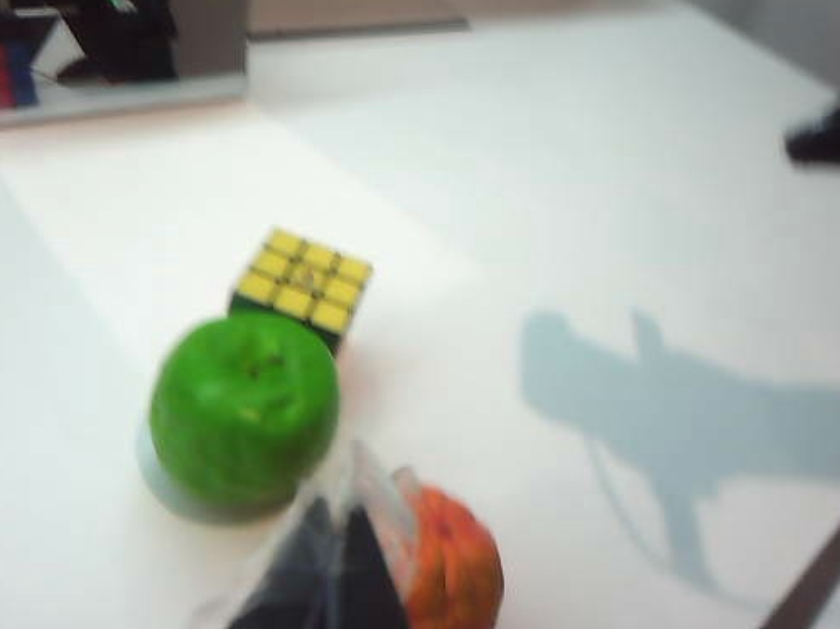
<question>If y counts upward from the bottom of the image, does max(y of the green apple, y of the fruit at 456,594) equal the y of the green apple?
A. no
B. yes</question>
<answer>B</answer>
<question>With y measured upward from the image's bottom edge, is the y of the fruit at 456,594 less than the y of the green apple?
A. yes
B. no</question>
<answer>A</answer>
<question>If arms enter from the left and right edges of the photo and the nearer arm always does the grasp, should the right arm take the green apple?
A. yes
B. no</question>
<answer>B</answer>
<question>Sweeping your eyes across from the left edge, would the green apple be seen before or after the midpoint?
A. before
B. after</question>
<answer>A</answer>
